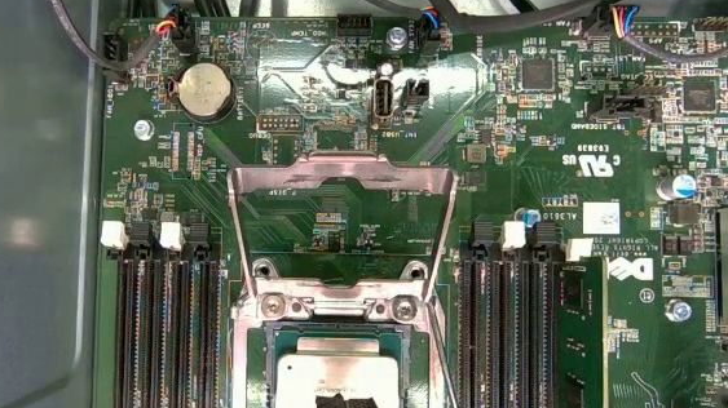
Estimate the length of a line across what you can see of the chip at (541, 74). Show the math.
Actual size ≈ 1.2 cm
Endpoints: (521, 74), (554, 74)
Size in pixels = 554 - 521 = 33 px
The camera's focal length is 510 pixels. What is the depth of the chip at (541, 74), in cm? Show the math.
Distance from the camera = focal length × actual size / size in pixels = 510 × 1.2 / 33 = 18.5 cm
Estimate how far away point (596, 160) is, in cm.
18.5
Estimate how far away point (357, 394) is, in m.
0.175
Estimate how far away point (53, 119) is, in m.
0.165
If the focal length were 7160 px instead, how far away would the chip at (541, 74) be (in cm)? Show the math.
Distance from the camera = focal length × actual size / size in pixels = 7160 × 1.2 / 33 = 260.4 cm
